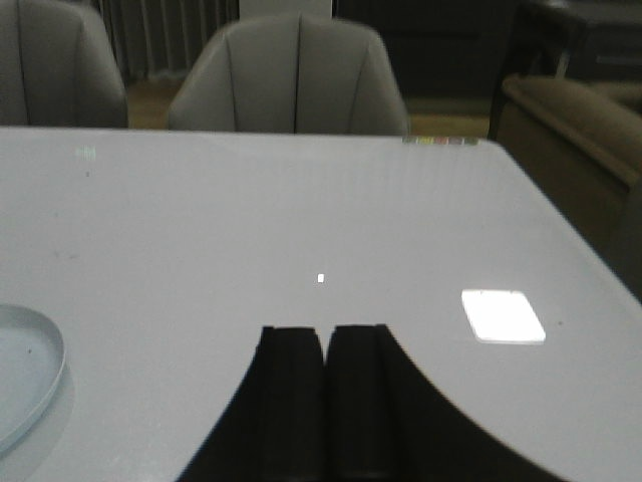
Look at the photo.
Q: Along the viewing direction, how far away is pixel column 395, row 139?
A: 91.6 centimetres
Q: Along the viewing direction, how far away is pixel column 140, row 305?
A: 48.7 centimetres
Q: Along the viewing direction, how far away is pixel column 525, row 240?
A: 62.5 centimetres
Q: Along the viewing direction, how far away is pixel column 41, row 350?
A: 43.2 centimetres
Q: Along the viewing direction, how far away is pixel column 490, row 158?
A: 85.3 centimetres
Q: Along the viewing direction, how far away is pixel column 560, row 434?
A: 38.0 centimetres
